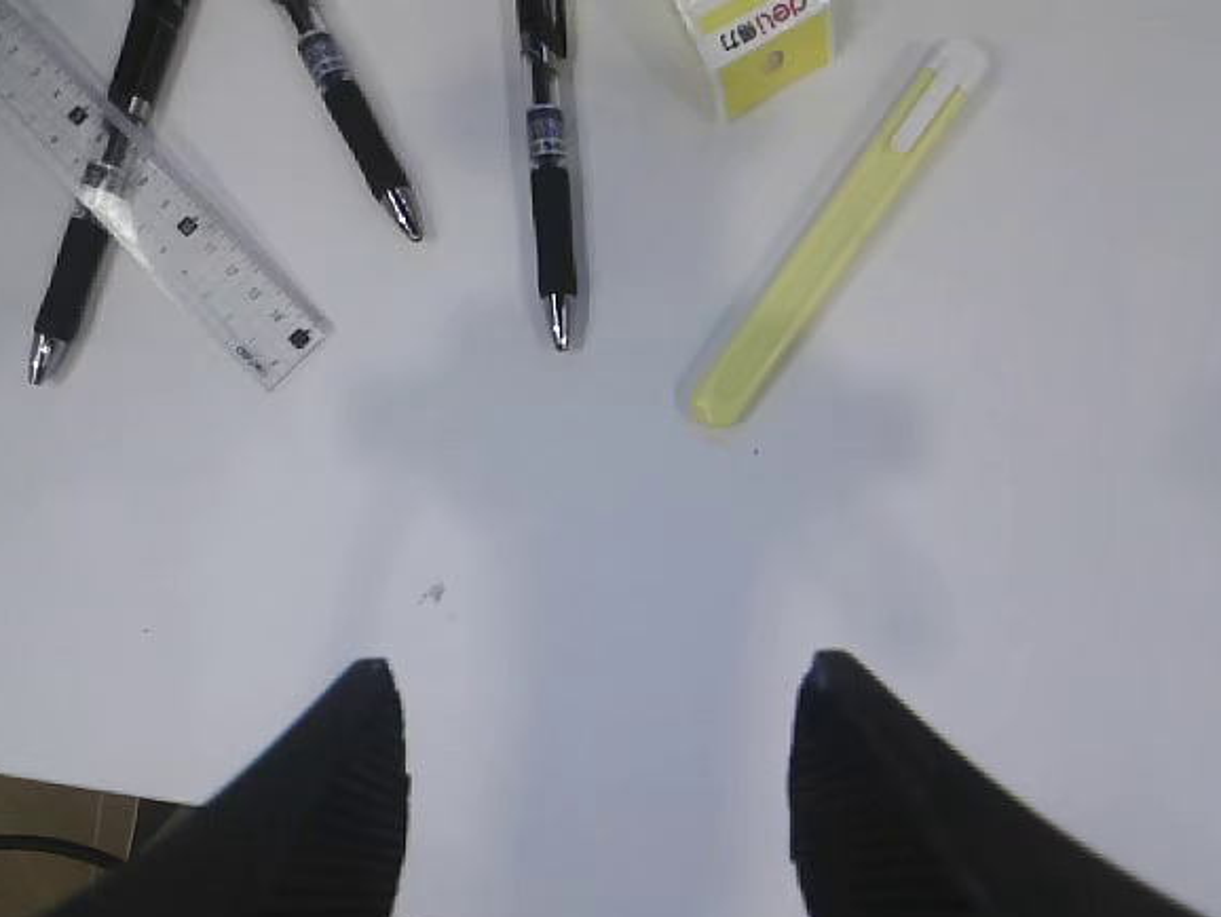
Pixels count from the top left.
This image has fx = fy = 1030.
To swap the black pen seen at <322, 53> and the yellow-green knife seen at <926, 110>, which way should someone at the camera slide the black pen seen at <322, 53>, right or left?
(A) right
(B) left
(A) right
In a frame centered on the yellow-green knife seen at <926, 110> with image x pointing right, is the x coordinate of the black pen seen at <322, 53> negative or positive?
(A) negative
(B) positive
(A) negative
